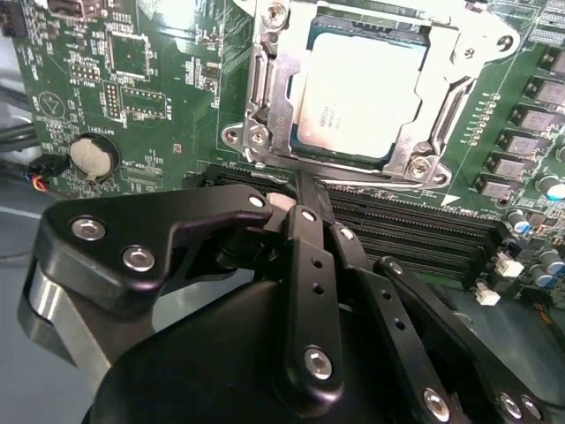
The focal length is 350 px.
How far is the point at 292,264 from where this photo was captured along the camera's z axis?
3.45 inches

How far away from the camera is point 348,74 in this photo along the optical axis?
0.425 ft

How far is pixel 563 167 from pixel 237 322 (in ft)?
0.51

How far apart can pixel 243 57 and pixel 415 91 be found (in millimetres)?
68

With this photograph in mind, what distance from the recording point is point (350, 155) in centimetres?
14.9

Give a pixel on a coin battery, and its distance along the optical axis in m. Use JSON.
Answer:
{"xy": [94, 156], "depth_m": 0.166}

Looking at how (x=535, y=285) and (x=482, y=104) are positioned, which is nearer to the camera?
(x=482, y=104)

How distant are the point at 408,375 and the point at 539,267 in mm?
147

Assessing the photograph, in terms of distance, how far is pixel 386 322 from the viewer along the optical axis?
0.271ft

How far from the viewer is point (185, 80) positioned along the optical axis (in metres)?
0.15

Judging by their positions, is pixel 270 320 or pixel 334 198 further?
pixel 334 198

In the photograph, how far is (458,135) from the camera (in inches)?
5.70

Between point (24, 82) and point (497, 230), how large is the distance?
226 mm

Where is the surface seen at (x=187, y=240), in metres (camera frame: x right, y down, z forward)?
(-0.024, 0.008, 0.089)

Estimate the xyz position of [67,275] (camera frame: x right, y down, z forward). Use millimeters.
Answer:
(-41, 12, 66)

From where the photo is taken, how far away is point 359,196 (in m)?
0.17

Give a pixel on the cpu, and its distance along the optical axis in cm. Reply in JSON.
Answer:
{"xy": [358, 95], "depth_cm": 13.3}

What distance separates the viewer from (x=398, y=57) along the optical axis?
0.409 ft

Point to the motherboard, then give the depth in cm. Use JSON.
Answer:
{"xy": [142, 97], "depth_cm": 15.3}

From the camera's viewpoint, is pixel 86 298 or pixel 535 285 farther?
pixel 535 285
